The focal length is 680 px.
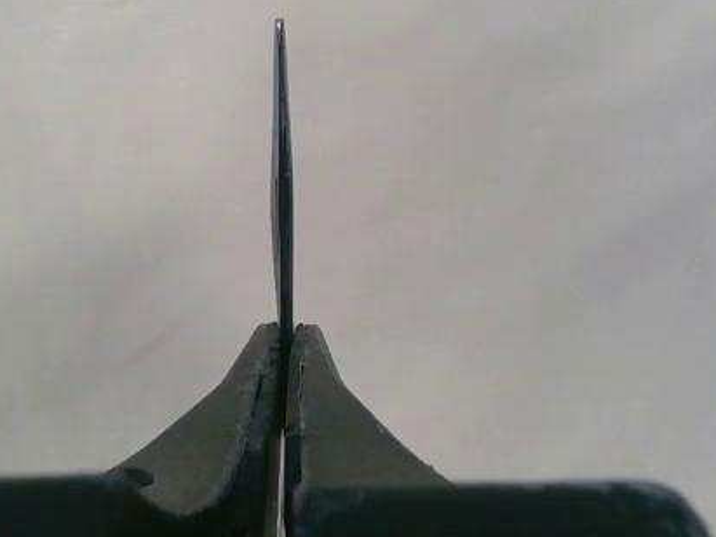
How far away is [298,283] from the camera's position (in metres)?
0.239

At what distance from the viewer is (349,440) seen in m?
0.086

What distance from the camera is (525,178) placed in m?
0.259

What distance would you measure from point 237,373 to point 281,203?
5.02 inches

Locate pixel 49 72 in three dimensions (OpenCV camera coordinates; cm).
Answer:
(-9.9, -6.3, 20.9)

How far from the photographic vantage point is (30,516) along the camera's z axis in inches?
1.29

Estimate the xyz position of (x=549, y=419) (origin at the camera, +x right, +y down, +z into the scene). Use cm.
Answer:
(7.5, 5.9, 27.3)

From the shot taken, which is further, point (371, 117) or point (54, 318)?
point (371, 117)

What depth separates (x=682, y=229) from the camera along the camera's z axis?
0.281 m

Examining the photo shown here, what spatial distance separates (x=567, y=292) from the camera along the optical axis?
0.883 ft

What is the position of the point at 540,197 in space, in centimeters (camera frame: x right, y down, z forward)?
(7.0, -2.7, 26.1)

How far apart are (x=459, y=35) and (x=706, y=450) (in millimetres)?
202

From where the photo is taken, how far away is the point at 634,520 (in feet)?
0.112

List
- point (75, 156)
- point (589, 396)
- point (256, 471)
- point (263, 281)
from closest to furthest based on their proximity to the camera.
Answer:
point (256, 471)
point (75, 156)
point (263, 281)
point (589, 396)

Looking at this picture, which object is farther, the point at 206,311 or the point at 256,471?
the point at 206,311

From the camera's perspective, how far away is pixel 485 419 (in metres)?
0.265

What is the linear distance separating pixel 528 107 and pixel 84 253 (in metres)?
0.168

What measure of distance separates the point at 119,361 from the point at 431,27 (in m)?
0.160

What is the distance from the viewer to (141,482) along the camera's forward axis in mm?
70

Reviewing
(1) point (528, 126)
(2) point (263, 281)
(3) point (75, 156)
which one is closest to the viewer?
(3) point (75, 156)

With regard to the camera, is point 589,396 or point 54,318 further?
point 589,396

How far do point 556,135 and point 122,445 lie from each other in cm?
19.3

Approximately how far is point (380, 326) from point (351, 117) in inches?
2.99
